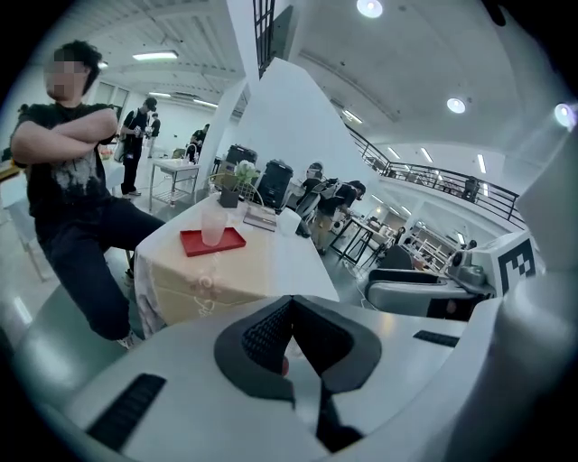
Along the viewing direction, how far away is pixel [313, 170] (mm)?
3391 millimetres
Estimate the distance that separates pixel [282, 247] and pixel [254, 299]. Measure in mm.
273 millimetres
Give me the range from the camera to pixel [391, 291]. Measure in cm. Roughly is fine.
9 centimetres
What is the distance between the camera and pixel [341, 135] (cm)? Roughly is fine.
318 centimetres
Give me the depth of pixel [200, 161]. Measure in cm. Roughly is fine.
211 centimetres
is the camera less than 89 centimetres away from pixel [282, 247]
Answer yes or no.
Yes
